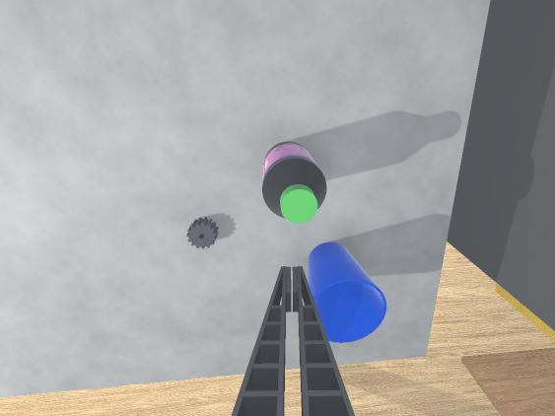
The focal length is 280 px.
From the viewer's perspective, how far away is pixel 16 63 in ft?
0.988

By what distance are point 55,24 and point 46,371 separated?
49.7 centimetres

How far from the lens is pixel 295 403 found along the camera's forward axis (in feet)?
5.643

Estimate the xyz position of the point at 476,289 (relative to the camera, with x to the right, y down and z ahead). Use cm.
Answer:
(105.1, 42.5, 143.6)

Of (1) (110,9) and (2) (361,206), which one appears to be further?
(2) (361,206)

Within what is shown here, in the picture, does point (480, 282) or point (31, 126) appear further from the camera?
point (480, 282)

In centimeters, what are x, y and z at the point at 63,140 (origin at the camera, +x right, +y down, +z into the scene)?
(-24.6, -7.9, 33.2)

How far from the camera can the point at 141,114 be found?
32.3cm

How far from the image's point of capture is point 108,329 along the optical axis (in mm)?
442

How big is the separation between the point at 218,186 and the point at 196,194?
0.030m

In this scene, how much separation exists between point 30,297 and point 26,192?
160 mm

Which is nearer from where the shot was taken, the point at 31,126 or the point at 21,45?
the point at 21,45

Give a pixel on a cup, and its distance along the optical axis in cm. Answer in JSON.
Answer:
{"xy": [344, 301], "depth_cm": 37.5}

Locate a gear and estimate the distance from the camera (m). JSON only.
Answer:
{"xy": [202, 233], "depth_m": 0.362}

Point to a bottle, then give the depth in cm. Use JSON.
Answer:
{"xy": [293, 182], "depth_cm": 23.6}

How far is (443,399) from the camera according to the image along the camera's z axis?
176.5 centimetres

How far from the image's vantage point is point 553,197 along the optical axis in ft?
1.662

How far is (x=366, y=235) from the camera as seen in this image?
393 millimetres

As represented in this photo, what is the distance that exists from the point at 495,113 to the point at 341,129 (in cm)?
53.7

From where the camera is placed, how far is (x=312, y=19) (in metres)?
0.289
